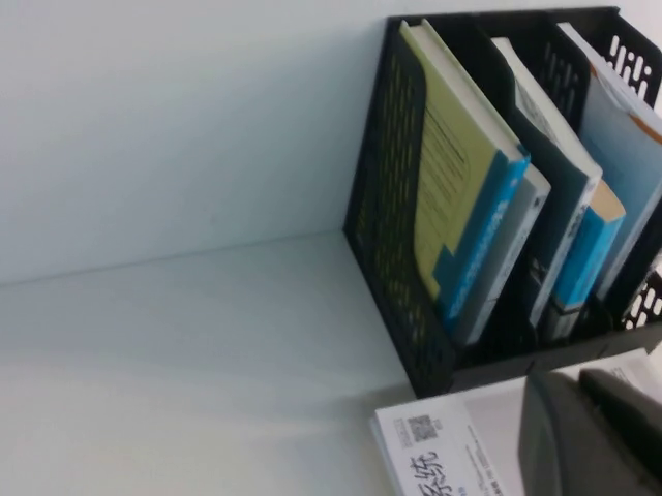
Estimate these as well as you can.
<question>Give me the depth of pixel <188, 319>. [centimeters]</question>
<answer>64.7 centimeters.</answer>
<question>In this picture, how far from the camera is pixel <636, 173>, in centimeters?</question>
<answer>53.0 centimeters.</answer>
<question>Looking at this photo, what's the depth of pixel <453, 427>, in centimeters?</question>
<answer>54.4 centimeters.</answer>
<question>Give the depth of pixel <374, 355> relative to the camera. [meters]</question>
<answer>0.644 meters.</answer>
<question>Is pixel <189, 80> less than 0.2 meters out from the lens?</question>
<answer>No.</answer>
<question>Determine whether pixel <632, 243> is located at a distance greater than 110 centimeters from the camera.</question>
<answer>No.</answer>
